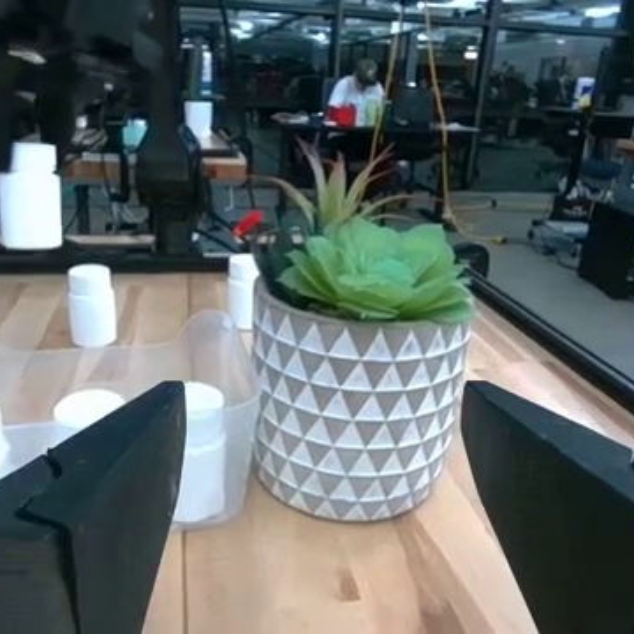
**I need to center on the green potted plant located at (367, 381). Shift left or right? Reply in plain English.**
The side of the gripper that the green potted plant located at (367, 381) is on is the right.

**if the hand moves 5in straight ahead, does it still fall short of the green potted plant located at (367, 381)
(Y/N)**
Y

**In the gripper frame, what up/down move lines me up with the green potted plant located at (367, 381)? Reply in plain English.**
The gripper's vertical error to the green potted plant located at (367, 381), expressed in its own frame, is 3.3in down.

